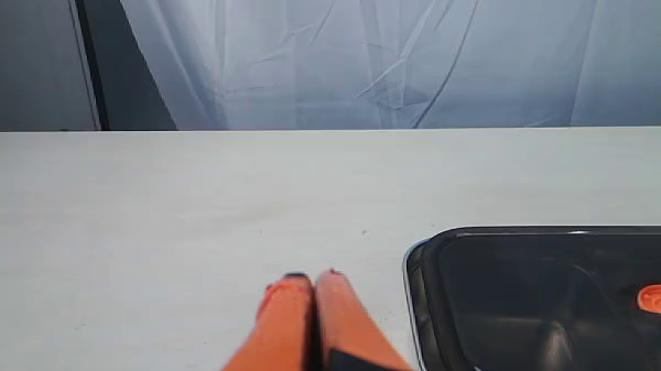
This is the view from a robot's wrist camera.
The TCP must translate sideways to align with the lid at (544,315), by 13.5 cm to the right.
To line the gripper up with the lid at (544,315) in its own frame, it must move 11.7 cm down.
The estimated depth of the lid at (544,315) from the camera is 31.5 cm.
